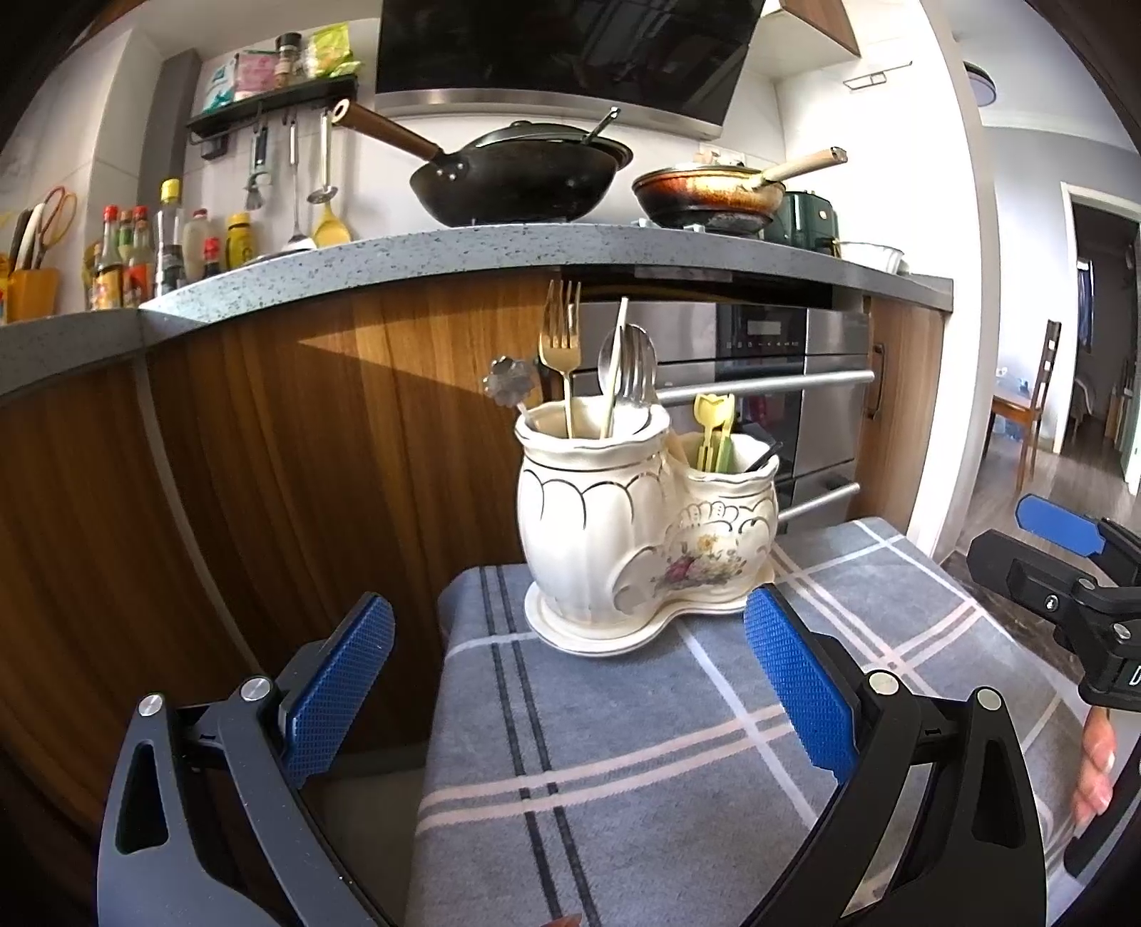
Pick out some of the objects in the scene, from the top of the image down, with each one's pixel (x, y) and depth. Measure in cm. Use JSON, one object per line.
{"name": "frying pan", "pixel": [521, 171], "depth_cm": 51.1}
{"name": "frying pan", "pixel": [736, 200], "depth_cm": 64.7}
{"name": "green toaster", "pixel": [803, 219], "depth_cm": 93.6}
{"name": "sauce bottle", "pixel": [241, 249], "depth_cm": 61.5}
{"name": "gold fork", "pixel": [560, 350], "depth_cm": 27.3}
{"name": "stainless steel oven", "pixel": [800, 376], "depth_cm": 55.3}
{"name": "white ceramic utensil holder", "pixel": [622, 537], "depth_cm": 22.0}

